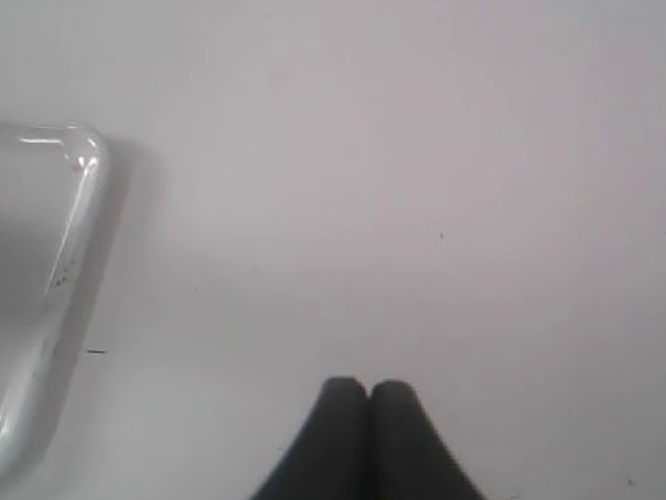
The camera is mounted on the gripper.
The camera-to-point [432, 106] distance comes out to 43.3 cm.
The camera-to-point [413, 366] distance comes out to 35.5 cm.
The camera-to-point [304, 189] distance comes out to 40.7 cm.
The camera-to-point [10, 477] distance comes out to 33.6 cm.
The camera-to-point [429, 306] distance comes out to 37.0 cm.
